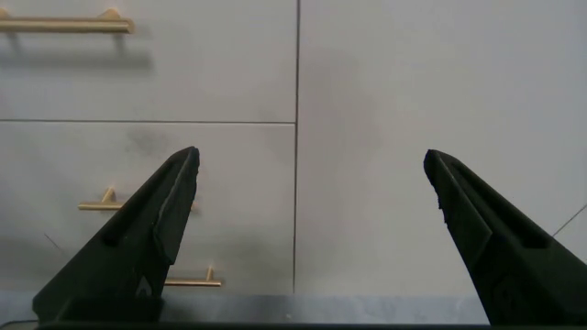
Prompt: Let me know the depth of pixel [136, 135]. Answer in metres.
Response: It's 0.363 metres away.

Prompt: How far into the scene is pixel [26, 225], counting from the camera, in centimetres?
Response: 48.8 centimetres.

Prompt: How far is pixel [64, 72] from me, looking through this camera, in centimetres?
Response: Approximately 30.1 centimetres.

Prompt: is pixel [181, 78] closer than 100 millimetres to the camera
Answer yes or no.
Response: No.

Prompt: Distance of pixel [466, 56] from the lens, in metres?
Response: Its depth is about 0.305 metres.

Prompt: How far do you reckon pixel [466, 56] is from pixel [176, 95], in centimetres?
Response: Around 30.8 centimetres.

